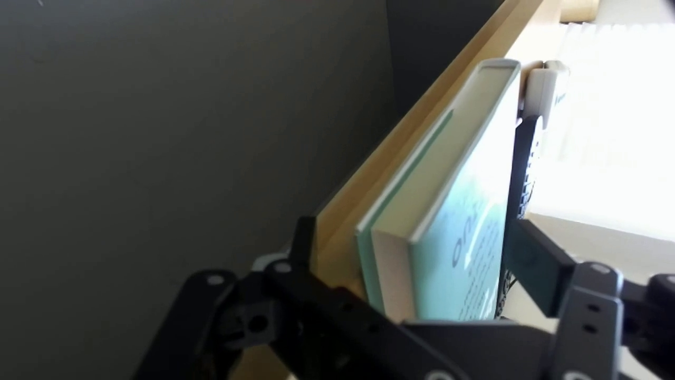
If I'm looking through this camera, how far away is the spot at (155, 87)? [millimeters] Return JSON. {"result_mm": 312}
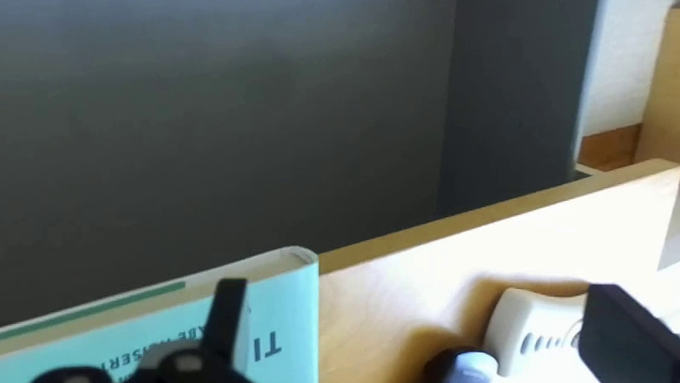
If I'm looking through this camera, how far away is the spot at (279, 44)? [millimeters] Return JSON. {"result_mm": 539}
